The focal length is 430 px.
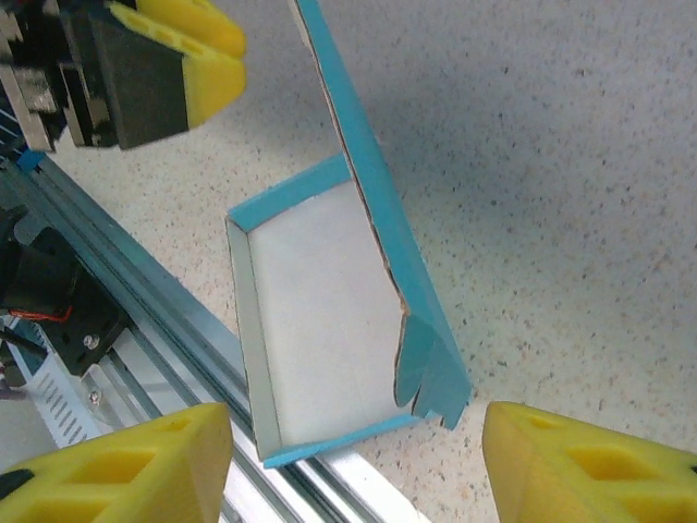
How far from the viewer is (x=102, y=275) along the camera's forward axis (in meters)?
0.430

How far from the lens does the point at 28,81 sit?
17.7 centimetres

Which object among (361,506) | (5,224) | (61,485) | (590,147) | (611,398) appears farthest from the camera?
(5,224)

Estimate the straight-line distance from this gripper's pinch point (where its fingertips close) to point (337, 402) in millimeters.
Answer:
203

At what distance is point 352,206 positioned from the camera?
0.342m

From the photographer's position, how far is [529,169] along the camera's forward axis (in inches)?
11.65

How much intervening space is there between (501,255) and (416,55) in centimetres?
20.8

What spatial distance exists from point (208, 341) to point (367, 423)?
0.498 ft

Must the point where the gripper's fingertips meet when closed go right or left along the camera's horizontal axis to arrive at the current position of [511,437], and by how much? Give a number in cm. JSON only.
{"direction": "right", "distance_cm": 2.8}

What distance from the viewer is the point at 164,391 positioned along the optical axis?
346mm

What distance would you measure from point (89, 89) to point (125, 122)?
0.062ft

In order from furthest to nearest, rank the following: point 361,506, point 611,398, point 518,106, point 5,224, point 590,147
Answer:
point 5,224, point 518,106, point 590,147, point 361,506, point 611,398

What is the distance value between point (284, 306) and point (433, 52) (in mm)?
253

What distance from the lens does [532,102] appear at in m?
0.314

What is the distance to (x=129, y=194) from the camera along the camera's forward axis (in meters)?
0.463

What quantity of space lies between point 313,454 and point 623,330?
0.197 m

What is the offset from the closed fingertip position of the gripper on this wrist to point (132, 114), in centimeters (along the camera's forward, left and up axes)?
(10.2, 10.2, 10.4)

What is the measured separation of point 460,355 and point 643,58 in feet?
0.800

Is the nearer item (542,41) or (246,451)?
(246,451)

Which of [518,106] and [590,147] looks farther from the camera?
[518,106]

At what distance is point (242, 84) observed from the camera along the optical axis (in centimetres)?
21.8

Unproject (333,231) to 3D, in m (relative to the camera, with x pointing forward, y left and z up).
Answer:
(0.340, 0.013, 0.027)

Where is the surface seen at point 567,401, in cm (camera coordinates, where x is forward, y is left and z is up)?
(23.6, -12.2, -7.6)

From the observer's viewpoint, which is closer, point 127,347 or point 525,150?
point 525,150

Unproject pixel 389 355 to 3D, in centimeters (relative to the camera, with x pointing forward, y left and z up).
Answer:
(28.5, -2.6, -6.0)

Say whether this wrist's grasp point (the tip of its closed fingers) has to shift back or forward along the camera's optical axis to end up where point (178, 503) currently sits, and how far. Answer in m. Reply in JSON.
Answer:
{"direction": "back", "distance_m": 0.026}

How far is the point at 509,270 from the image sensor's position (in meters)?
0.275
